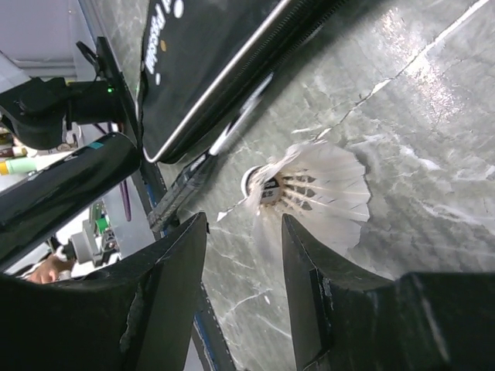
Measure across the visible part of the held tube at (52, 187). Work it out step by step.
Actual span: about 6.4 cm
Endpoints: (40, 171), (74, 216)
Span in pixels = sqrt((74 - 40)^2 + (216 - 171)^2) = 56 px
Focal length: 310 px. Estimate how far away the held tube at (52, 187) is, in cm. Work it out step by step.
Distance from the camera = focal length * actual span / span in pixels = 310 * 6.4 / 56 = 35.4 cm
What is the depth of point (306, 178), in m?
0.184
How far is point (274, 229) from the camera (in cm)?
22.2
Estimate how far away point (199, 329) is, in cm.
41.8
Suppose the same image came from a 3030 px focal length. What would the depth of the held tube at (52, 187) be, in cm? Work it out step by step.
Distance from the camera = focal length * actual span / span in pixels = 3030 * 6.4 / 56 = 346.3 cm
